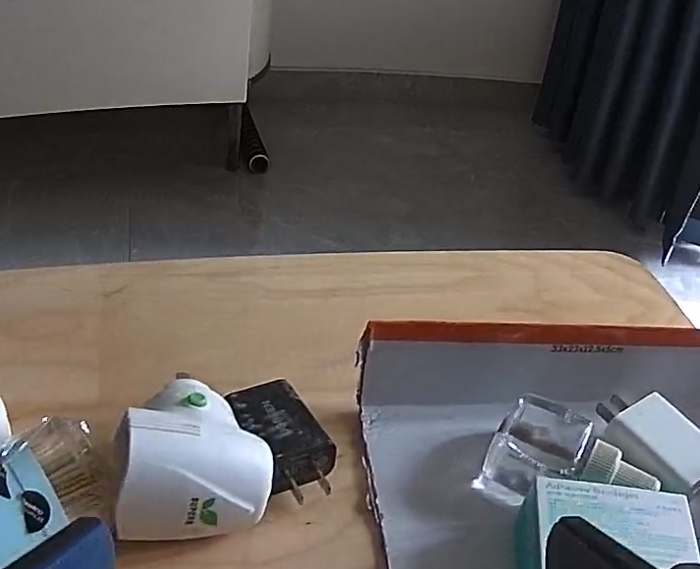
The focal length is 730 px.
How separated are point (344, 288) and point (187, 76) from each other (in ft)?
2.597

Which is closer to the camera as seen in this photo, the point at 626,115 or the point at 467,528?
the point at 467,528

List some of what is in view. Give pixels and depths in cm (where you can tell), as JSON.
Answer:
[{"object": "white charger", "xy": [671, 440], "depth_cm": 29.6}, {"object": "blue-lidded jar", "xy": [13, 494], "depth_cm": 21.9}, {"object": "wooden table", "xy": [199, 318], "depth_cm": 37.3}, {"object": "orange-rimmed box", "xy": [572, 339], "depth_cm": 32.6}, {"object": "black charger", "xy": [283, 436]}, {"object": "green bandage box", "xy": [617, 524]}]

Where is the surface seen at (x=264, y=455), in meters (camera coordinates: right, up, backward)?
(-0.030, -0.060, -0.252)

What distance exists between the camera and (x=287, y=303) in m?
0.390

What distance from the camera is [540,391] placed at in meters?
0.336

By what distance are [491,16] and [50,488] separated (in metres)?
1.559

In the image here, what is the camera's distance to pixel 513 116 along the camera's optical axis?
1.682 meters

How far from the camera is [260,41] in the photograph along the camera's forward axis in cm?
119.0

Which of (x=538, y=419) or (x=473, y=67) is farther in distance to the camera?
(x=473, y=67)

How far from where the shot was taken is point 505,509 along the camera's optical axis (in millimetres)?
285

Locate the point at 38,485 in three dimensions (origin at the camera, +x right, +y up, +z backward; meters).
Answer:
(-0.105, -0.066, -0.224)

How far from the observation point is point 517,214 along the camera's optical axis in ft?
4.299

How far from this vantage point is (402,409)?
0.327 metres

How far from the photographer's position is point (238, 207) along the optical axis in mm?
1221

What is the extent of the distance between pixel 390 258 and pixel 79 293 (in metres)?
0.180

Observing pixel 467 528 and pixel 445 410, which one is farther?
pixel 445 410

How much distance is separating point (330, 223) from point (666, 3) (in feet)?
2.345
